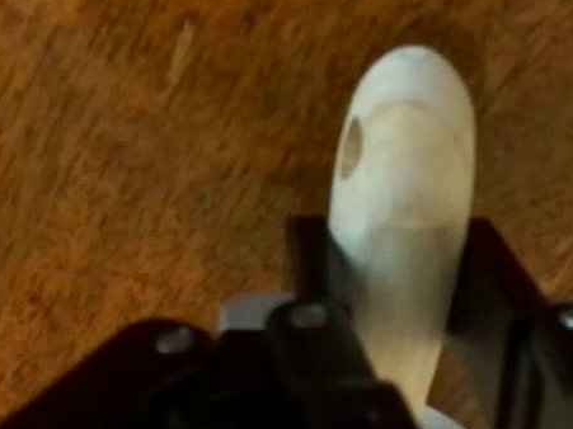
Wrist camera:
For this image, determine the depth of the spot at (289, 349). (Unit: centimeters)
Answer: 12.1 centimetres
Give me the range from the camera to the spot at (88, 372). (Unit: centimeters)
Answer: 11.2 centimetres
does the camera sit more than 30 centimetres from the spot at (522, 408)
Answer: no
Which is closer: the spot at (131, 94), the spot at (327, 303)?
Answer: the spot at (327, 303)
Please determine how far apart the spot at (252, 65) and the spot at (289, 349) are. (Unit: centimeters)
Answer: 6.9 centimetres
i need the depth for the spot at (252, 65)
(Unit: centimeters)
Answer: 17.3 centimetres
Any idea how far the spot at (131, 94) is from the spot at (494, 423)? (Unit: centimeters)
Answer: 8.6 centimetres
What distance is the spot at (494, 423) from the camera at? (Unit: centimeters)
Answer: 14.6 centimetres
